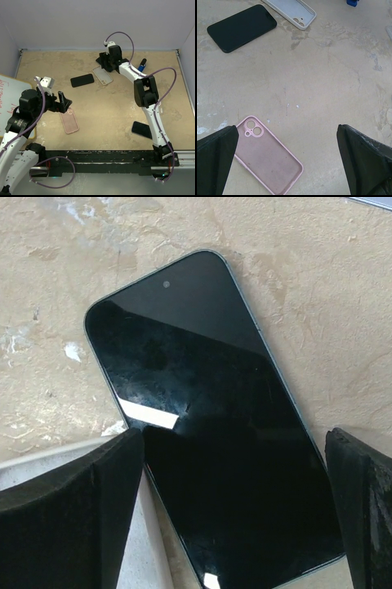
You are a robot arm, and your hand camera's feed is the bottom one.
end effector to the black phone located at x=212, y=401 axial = 1.7 cm
